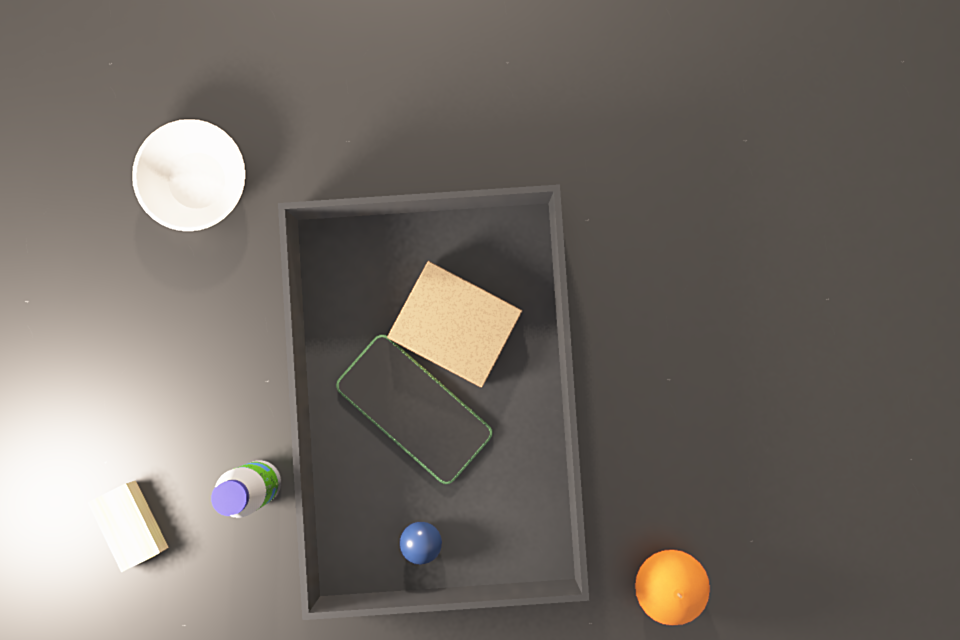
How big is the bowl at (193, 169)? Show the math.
Real span ≈ 10.7 cm
Edge pixels: (149, 214), (227, 135)
Apparent span = √((227 − 149)² + (214 − 135)²) = 111 px
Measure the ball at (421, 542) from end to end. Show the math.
Real span ≈ 3.8 cm
Edge pixels: (421, 522), (421, 563)
Apparent span = 563 − 522 = 41 px
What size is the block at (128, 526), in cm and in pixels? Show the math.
Real span ≈ 7.3 cm
Edge pixels: (111, 490), (144, 559)
Apparent span = √((144 − 111)² + (559 − 490)²) = 76 px
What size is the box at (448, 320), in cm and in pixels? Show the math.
Real span ≈ 10.0 cm
Edge pixels: (408, 299), (501, 348)
Apparent span = √((501 − 408)² + (348 − 299)²) = 105 px
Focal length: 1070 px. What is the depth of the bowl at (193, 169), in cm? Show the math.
Depth = focal length × real span / apparent span = 1070 × 10.7 / 111 = 103.1 cm
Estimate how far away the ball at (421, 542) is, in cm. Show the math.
Depth = focal length × real span / apparent span = 1070 × 3.8 / 41 = 99.2 cm
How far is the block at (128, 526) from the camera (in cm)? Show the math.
Depth = focal length × real span / apparent span = 1070 × 7.3 / 76 = 102.8 cm
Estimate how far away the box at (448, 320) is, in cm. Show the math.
Depth = focal length × real span / apparent span = 1070 × 10.0 / 105 = 101.9 cm
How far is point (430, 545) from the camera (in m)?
1.004
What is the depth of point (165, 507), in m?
1.045
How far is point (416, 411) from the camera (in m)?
1.039
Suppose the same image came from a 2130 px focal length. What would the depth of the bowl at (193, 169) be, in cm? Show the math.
Depth = focal length × real span / apparent span = 2130 × 10.7 / 111 = 205.3 cm
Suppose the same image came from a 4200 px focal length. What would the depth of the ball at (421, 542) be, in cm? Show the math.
Depth = focal length × real span / apparent span = 4200 × 3.8 / 41 = 389.3 cm
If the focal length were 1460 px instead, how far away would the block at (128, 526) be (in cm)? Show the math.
Depth = focal length × real span / apparent span = 1460 × 7.3 / 76 = 140.2 cm
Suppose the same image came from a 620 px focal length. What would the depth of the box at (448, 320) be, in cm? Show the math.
Depth = focal length × real span / apparent span = 620 × 10.0 / 105 = 59.0 cm
